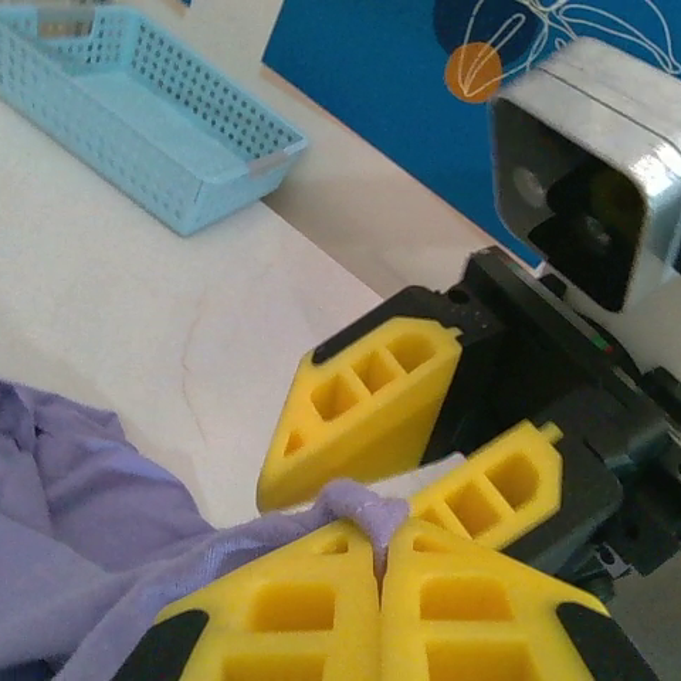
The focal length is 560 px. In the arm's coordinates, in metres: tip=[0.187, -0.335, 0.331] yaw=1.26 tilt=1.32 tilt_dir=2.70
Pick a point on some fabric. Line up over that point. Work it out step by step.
Fabric: pixel (6, 514)
Spot straight below the gripper: below the picture
Offset right in the picture: about -0.101 m
Offset up in the picture: about 0.120 m
Picture right, in the arm's axes = (cos(yaw), sin(yaw)) = (cos(1.26), sin(1.26)) = (0.306, 0.952)
Picture up, in the arm's axes = (-sin(yaw), cos(yaw)) = (-0.952, 0.306)
Move = offset right * picture right + offset up * picture up = -0.101 * (0.306, 0.952) + 0.120 * (-0.952, 0.306) = (-0.145, -0.059) m
Target = tip + move = (0.187, -0.335) + (-0.145, -0.059) = (0.042, -0.394) m
Distance to move = sqrt((-0.145)^2 + (-0.059)^2) = 0.157 m
Lined up already (within 0.02 m)? 0.157 >= 0.02, so no
